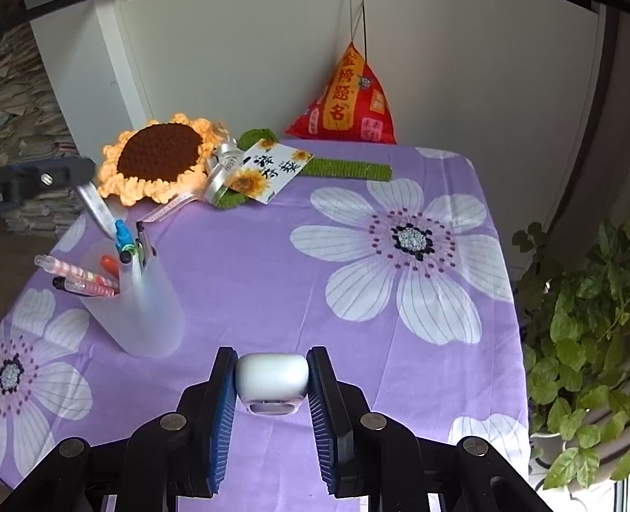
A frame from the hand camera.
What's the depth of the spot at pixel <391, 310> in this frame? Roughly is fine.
31 cm
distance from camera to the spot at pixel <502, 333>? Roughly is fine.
28 cm
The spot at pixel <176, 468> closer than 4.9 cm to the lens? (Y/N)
N
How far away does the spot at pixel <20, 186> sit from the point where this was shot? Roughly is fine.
11 cm
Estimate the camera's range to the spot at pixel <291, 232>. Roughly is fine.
39 cm
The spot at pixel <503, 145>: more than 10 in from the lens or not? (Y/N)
Y
